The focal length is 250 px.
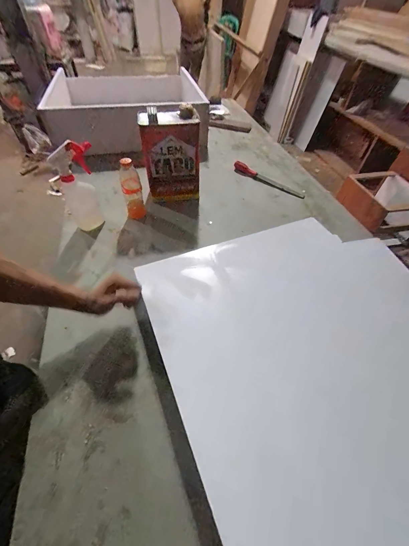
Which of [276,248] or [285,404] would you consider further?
[285,404]

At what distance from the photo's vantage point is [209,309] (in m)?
0.656

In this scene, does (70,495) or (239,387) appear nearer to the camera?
(70,495)

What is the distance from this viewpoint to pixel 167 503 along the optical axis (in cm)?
36.3

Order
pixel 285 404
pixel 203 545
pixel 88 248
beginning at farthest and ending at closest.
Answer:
pixel 88 248, pixel 285 404, pixel 203 545

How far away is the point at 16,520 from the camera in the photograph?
35.0 centimetres

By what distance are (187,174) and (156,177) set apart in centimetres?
10.3

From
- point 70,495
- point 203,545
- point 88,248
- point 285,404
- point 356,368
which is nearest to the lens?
point 203,545

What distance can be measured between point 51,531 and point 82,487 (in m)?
0.053

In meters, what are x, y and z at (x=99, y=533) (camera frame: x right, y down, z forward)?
(-0.148, 0.365, 0.347)

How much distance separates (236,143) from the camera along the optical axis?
115.9cm

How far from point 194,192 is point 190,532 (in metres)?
0.802

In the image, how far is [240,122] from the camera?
1.314 meters

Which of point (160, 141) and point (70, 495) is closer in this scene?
point (70, 495)

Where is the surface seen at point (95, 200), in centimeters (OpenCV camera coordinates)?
(-34.1, -22.6, 77.0)

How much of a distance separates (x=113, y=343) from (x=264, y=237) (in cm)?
43.1

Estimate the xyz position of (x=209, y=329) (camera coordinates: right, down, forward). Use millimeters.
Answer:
(14, 154, 674)

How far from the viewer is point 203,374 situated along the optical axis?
692 millimetres

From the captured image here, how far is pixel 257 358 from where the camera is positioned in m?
0.658

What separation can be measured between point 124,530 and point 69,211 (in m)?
0.744

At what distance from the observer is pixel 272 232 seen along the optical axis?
64.2cm

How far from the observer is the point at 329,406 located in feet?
2.024

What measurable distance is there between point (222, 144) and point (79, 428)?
119.1cm
